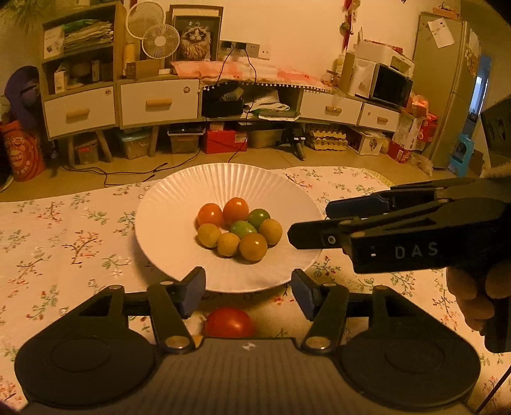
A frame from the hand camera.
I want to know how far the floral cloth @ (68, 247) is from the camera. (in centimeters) 22.9 centimeters
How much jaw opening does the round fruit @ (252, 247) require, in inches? 1.1 inches
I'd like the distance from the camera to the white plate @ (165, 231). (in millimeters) 248 millimeters
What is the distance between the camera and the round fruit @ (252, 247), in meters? 0.228 meters
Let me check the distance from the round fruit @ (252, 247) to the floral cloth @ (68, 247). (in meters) 0.225 meters
